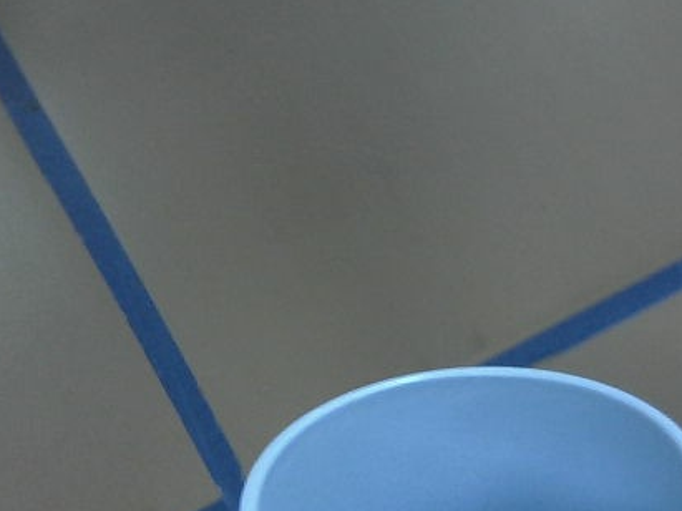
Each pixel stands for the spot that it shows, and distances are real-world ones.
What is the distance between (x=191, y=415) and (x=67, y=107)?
0.106 meters

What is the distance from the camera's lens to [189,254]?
0.257m

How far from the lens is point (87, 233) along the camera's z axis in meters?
0.256

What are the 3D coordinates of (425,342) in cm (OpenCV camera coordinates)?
(2.9, 2.9, 25.8)

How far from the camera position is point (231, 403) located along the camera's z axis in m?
0.258

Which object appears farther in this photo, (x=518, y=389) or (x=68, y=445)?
(x=68, y=445)

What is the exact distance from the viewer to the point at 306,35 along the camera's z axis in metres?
0.256

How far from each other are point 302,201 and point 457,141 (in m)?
0.055

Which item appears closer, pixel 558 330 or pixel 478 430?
pixel 478 430

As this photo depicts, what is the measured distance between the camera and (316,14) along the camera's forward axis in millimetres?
256

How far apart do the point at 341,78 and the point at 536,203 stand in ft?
0.254

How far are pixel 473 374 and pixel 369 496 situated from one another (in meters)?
0.032

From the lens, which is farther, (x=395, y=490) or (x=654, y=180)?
(x=654, y=180)

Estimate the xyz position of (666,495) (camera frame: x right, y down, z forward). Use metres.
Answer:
(0.063, 0.047, 0.144)

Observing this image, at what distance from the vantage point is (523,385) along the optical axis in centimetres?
15.0

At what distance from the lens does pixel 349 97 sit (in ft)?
0.841

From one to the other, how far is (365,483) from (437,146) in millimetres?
137

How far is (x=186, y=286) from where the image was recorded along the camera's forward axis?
25.7 centimetres

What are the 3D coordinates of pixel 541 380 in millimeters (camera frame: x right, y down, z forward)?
(41, 25, 153)

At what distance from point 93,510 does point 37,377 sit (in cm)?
4.7

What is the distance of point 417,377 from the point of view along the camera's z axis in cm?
15.3
